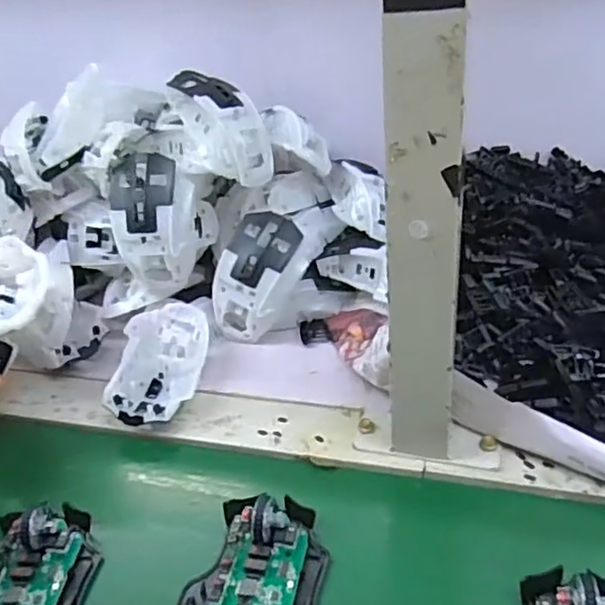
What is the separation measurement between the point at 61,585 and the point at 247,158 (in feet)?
1.063

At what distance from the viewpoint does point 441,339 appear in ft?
1.183

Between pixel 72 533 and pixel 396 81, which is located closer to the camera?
pixel 396 81

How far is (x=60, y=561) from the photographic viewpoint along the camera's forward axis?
1.214 feet

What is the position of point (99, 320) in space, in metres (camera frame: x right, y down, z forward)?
(-0.174, 0.016, 0.537)

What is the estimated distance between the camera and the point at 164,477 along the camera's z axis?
427 mm

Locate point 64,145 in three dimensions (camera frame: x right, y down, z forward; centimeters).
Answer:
(-19.7, -13.0, 51.8)

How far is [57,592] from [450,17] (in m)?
0.360

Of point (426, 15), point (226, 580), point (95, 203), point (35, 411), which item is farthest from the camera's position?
point (95, 203)

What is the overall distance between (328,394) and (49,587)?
22.7 cm

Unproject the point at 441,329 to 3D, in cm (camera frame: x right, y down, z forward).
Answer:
(7.9, 1.5, 35.7)

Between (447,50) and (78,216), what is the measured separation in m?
0.378

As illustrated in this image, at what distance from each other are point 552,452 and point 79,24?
1.546m

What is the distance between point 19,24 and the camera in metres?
1.487

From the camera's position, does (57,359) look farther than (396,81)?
Yes

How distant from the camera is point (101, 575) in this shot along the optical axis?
0.366 meters

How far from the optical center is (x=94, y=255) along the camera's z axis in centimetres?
54.8

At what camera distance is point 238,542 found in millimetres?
366

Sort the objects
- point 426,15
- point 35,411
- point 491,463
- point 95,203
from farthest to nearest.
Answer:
point 95,203, point 35,411, point 491,463, point 426,15

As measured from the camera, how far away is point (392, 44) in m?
0.278

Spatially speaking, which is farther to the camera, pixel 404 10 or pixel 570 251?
pixel 570 251

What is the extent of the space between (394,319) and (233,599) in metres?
0.178

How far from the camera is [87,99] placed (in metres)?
0.544
